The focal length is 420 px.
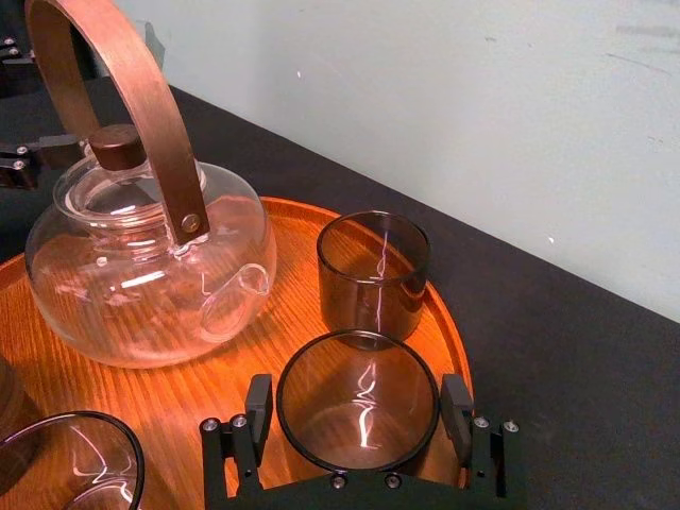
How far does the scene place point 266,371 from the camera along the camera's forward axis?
251 millimetres

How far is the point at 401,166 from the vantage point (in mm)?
413

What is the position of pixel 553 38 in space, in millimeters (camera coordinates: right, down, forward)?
(137, -145, 270)

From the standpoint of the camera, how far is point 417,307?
25.7 cm

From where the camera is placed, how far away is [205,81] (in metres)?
0.60

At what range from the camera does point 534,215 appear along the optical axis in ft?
1.10

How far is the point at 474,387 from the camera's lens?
249mm

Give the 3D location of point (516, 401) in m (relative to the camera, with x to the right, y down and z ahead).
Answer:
(0.101, 0.081, 0.241)

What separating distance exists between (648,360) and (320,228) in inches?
9.87

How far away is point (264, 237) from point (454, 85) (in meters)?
0.20

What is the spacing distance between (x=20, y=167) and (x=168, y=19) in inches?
18.66

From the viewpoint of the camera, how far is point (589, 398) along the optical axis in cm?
24.2

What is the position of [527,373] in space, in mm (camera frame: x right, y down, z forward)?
(114, 69, 256)

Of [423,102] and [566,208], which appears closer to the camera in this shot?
[566,208]

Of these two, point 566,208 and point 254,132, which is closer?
point 566,208

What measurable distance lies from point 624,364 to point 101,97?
2.374ft

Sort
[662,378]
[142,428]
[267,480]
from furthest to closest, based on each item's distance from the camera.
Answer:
1. [662,378]
2. [142,428]
3. [267,480]

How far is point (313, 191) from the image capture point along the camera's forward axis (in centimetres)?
41.9

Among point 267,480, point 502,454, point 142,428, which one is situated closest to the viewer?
point 502,454

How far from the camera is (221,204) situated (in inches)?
9.58

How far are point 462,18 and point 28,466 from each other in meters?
0.38

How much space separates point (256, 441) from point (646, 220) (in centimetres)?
28.6

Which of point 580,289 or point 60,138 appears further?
point 580,289
